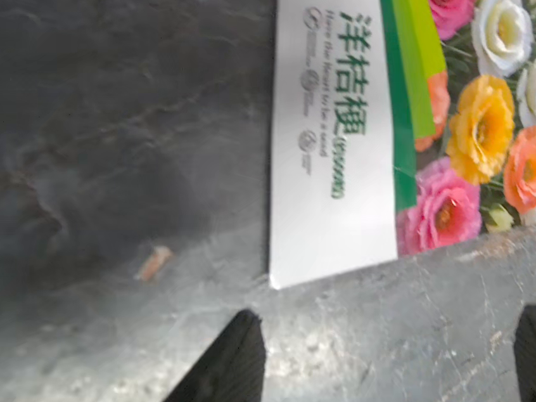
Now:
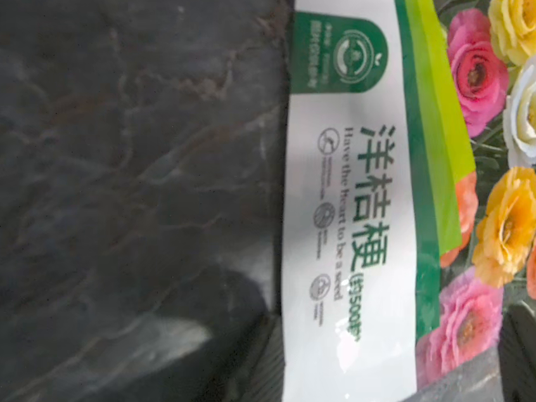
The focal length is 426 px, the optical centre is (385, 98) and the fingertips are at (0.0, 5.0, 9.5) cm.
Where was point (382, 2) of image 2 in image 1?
out of view
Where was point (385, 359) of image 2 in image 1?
[368, 222]
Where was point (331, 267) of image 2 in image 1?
[317, 126]
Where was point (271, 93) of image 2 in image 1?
out of view
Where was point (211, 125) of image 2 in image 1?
out of view
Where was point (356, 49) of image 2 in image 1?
out of view
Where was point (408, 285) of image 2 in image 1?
[386, 158]
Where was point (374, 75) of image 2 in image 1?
out of view
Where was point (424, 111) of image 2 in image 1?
[396, 8]
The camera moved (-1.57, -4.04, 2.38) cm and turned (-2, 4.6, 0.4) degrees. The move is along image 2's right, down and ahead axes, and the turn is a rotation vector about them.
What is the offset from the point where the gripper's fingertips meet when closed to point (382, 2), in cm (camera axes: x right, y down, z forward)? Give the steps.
In image 1: out of view, so can't triangulate
Estimated depth: about 10.2 cm
Right of the camera: about -0.1 cm
Down from the camera: about -2.1 cm
Offset = (right, down, depth) - fingertips = (-0.1, -2.1, 10.2) - (0.0, 5.0, 9.5) = (-0.1, -7.1, 0.7) cm
If I closed now, would that point be between the fingertips? no
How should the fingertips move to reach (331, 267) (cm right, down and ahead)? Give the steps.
In image 1: (317, 126)
Lens distortion: small
Without the rotation = (317, 126) rotated by (2, -4.6, -0.4) degrees = (282, 112)
Disparity in y = 112 - 267 = -155 px
Pixels from centre = 112 - 98 = 14 px
Depth = (focal length * move down - pixels from centre * move ahead) / disparity = (426 * (-4.04) - 14 * 2.38) / (-155) = (-1721.04 - 33.32) / (-155) = -1754.36 / (-155) = 11.3 cm
Right of the camera: about -1.4 cm
Down from the camera: about 4.2 cm
Offset = (right, down, depth) - fingertips = (-1.4, 4.2, 11.3) - (0.0, 5.0, 9.5) = (-1.4, -0.8, 1.8) cm
If I closed now, would that point be between the fingertips? no
